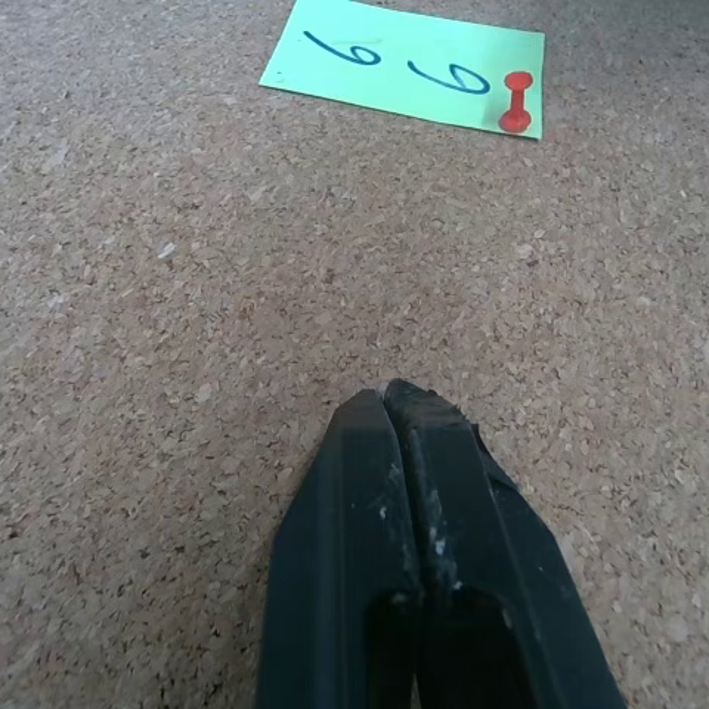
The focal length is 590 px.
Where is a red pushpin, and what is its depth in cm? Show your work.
Position in the image: (516, 99)
Opposite edges: (514, 133), (517, 71)
Size in the image = √((517 - 514)² + (133 - 71)²) = 62 px
Physical size ≈ 1.5 cm
Depth = focal length · physical size / size in the image = 590 · 1.5 / 62 = 14.3 cm
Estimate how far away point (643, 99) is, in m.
0.162
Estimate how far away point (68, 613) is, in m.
0.087
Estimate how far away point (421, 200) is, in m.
0.136
